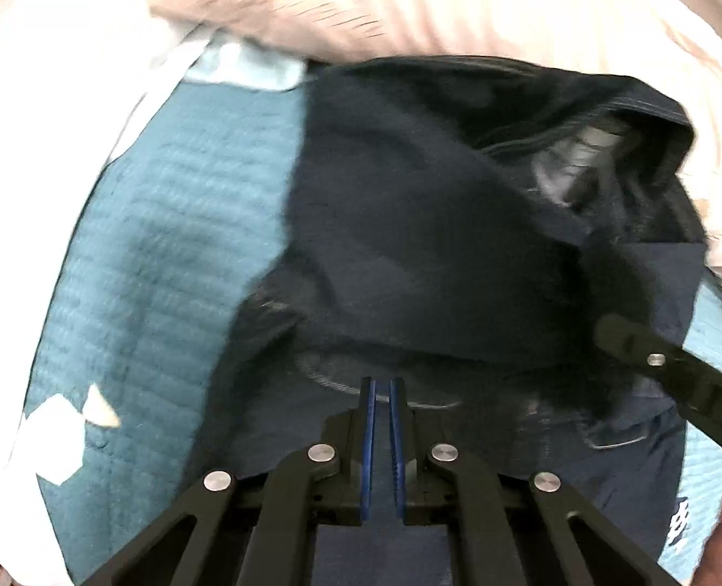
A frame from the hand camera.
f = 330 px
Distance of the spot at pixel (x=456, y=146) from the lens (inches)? 9.0
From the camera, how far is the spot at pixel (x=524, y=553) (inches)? 2.1
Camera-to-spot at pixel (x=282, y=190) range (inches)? 9.1
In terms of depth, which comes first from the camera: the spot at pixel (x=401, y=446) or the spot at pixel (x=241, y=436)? spot at pixel (x=401, y=446)
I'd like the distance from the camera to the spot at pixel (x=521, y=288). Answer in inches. 8.8
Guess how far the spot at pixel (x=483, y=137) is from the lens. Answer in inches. 8.6
